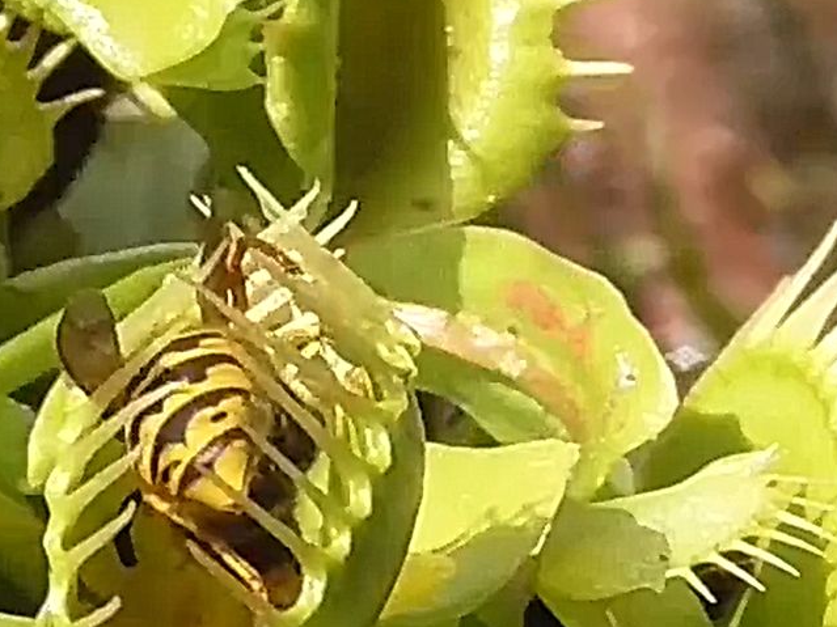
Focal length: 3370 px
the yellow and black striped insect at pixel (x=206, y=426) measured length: 1.4 cm
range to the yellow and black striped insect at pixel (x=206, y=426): 12.9 cm
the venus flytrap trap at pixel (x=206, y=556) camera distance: 13.0 cm
